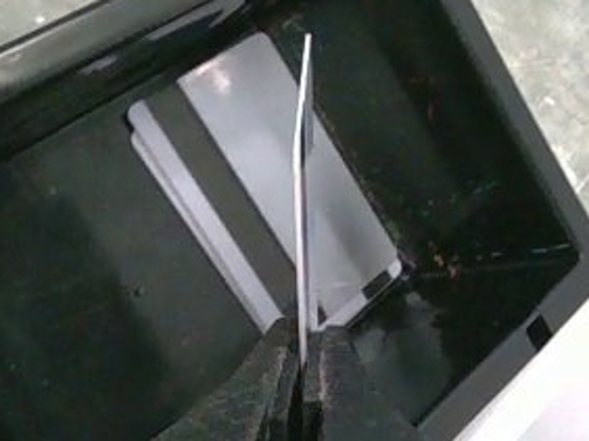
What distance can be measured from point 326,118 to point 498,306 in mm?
84

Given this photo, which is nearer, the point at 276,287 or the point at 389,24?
the point at 389,24

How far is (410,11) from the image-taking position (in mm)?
209

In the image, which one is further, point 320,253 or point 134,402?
point 320,253

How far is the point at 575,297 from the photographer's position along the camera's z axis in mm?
207

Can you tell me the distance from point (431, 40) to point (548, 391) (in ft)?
0.304

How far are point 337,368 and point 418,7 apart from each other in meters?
0.120

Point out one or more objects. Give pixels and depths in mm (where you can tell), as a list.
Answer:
- pale grey card [253,151]: 251 mm
- credit card [303,174]

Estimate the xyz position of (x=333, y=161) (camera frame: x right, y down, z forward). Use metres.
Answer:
(0.013, -0.019, 0.263)

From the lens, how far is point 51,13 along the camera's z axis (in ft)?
0.765

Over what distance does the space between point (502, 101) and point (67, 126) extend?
0.115 m

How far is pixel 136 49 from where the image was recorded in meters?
0.173

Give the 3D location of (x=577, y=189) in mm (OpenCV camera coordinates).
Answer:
(114, -12, 324)

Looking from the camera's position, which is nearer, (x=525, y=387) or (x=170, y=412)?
(x=525, y=387)

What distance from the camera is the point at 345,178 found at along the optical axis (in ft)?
0.869

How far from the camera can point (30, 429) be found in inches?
8.41

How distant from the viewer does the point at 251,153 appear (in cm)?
25.1

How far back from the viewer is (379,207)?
26.7 cm
